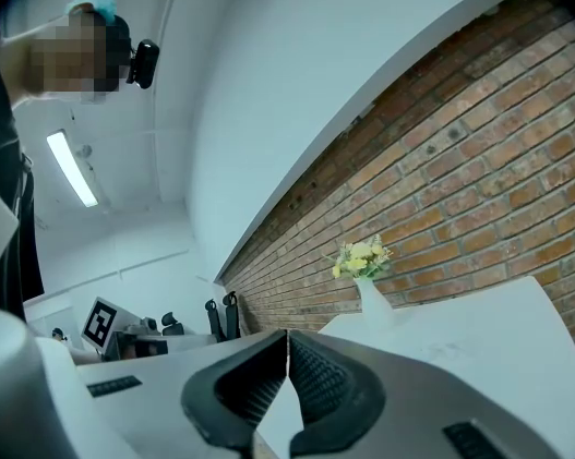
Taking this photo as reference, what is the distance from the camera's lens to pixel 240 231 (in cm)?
110.7

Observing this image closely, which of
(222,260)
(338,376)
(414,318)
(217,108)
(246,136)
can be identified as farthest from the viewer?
(222,260)

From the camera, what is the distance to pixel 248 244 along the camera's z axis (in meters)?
1.388

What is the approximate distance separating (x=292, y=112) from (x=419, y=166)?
18.52 inches

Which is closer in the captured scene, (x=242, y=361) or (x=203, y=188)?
(x=242, y=361)

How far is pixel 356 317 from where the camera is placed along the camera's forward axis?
615mm

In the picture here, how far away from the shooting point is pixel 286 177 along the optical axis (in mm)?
678

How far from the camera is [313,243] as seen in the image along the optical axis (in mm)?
800

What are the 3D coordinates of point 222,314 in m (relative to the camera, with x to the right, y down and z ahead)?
(-0.993, 1.260, 2.190)

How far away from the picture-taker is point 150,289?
197.8 cm

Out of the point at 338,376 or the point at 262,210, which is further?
the point at 262,210

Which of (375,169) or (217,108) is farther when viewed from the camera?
(217,108)

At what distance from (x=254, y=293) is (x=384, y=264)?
53.04 inches

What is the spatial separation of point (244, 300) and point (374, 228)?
1.688 meters

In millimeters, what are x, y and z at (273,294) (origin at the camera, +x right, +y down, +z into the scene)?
(-113, 509, 1217)

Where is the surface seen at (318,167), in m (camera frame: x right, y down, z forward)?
(0.131, -0.271, 0.691)

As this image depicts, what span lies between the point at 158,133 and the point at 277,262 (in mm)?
2031

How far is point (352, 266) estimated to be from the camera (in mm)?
476

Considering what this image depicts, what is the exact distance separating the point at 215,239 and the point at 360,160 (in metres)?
1.540

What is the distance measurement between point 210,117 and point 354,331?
175.6cm

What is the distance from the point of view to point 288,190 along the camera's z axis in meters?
0.864

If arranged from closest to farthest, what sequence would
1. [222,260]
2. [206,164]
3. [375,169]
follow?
1. [375,169]
2. [206,164]
3. [222,260]

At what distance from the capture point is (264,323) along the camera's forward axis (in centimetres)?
149.9
